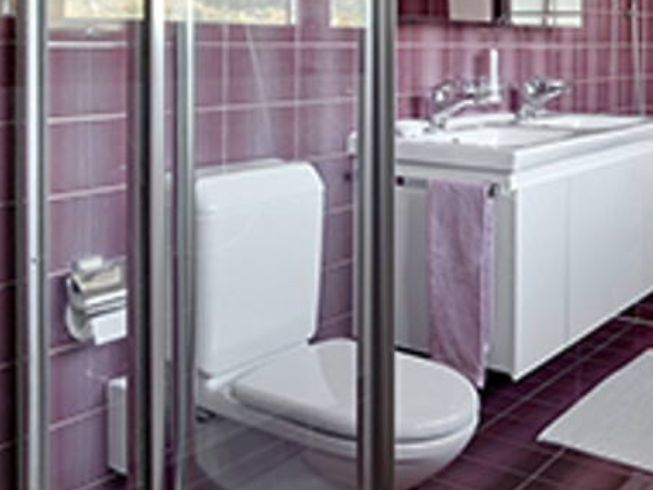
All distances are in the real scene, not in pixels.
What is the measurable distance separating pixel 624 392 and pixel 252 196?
7.15ft

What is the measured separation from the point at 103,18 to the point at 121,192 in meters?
0.28

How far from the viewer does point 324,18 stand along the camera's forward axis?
1.21m

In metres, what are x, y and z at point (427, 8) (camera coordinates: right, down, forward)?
(0.33, -0.76, 3.14)

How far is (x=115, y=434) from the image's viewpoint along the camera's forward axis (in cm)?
157

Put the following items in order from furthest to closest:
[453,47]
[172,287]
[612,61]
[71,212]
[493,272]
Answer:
1. [612,61]
2. [453,47]
3. [493,272]
4. [71,212]
5. [172,287]

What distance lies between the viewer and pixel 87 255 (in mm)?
1677

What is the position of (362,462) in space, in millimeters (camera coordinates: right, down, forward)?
(47, 265, 1216)

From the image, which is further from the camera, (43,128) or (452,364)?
(452,364)

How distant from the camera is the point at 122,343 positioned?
1409mm

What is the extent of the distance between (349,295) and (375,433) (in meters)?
0.17

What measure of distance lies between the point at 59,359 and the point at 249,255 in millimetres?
667

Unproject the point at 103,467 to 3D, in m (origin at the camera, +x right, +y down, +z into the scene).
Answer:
(-0.35, 0.36, 1.70)

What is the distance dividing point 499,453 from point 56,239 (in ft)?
4.75

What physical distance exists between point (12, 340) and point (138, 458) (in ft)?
2.12

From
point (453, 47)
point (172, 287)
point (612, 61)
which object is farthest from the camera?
point (612, 61)

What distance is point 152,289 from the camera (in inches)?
48.9

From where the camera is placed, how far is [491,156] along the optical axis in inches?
103

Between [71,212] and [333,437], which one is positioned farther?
[71,212]

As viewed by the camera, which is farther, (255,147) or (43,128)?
(43,128)

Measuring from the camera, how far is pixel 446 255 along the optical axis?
2727mm

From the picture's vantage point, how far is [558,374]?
332cm

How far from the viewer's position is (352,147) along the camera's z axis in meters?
1.18
